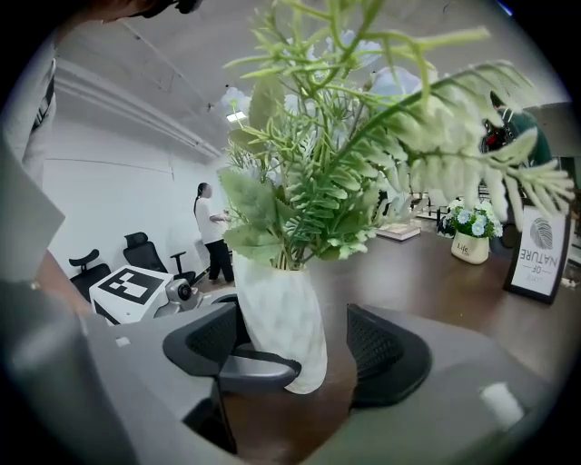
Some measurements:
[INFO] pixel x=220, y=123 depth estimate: 2.6 m
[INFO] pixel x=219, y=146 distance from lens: 3.1 m
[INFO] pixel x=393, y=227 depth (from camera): 0.6 m
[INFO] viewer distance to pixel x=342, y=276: 0.4 m
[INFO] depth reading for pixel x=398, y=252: 0.4 m
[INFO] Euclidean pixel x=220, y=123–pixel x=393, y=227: 4.1 m
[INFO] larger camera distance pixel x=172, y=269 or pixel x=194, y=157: pixel x=194, y=157
